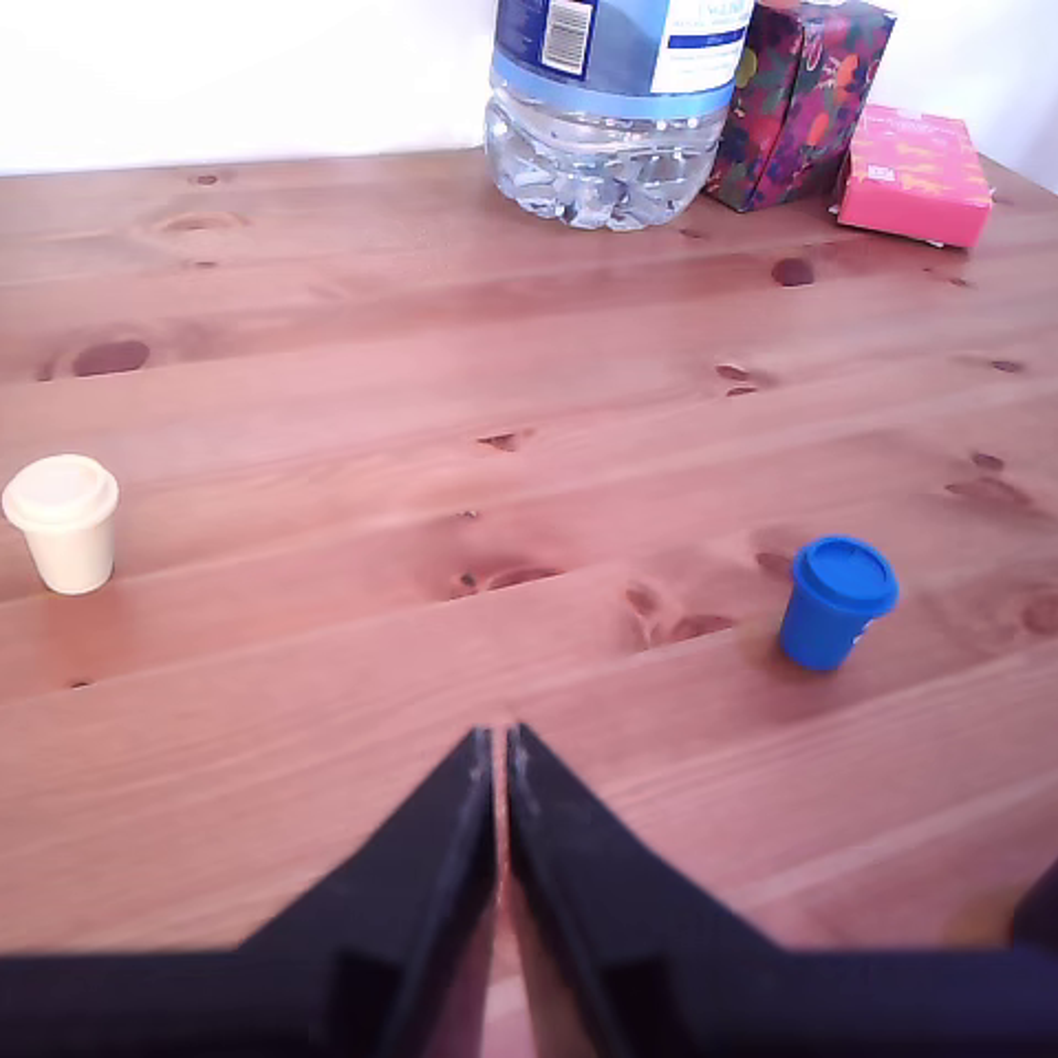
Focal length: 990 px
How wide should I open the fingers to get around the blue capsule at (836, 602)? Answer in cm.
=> Roughly 3.3 cm
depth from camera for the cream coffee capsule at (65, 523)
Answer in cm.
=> Roughly 33.6 cm
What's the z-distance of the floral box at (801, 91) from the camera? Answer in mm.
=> Roughly 636 mm
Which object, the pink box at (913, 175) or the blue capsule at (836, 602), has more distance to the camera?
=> The pink box
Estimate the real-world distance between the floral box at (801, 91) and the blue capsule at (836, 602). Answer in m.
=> Roughly 0.431 m
